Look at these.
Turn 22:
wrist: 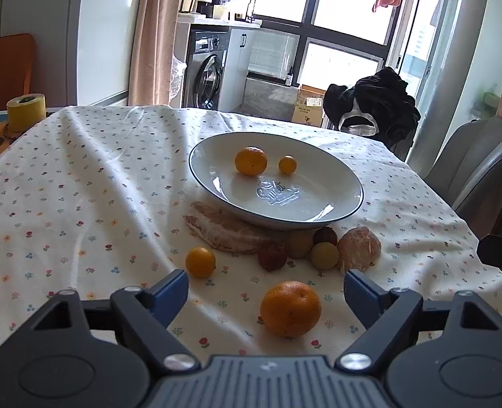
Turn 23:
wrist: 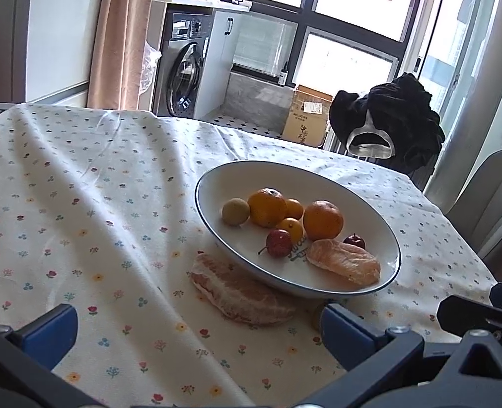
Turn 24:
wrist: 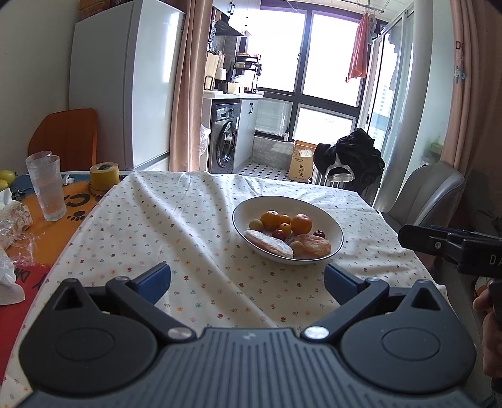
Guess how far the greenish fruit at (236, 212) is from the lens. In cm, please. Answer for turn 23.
34.9cm.
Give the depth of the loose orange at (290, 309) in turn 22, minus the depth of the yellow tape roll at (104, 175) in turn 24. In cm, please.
-30.4cm.
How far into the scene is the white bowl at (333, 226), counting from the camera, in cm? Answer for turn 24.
43.9cm.
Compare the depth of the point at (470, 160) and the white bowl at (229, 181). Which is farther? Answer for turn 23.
The point at (470, 160).
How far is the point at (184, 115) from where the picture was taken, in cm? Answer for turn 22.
52.0cm.
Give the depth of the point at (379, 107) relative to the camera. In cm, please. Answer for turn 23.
126.8cm.
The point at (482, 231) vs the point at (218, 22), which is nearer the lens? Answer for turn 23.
The point at (482, 231).
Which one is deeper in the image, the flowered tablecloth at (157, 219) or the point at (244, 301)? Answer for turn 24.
The flowered tablecloth at (157, 219).
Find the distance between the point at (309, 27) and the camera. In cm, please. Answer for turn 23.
263.4cm.
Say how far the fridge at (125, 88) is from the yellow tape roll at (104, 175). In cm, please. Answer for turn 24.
60.3cm.
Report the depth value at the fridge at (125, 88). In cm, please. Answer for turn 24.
83.9cm.
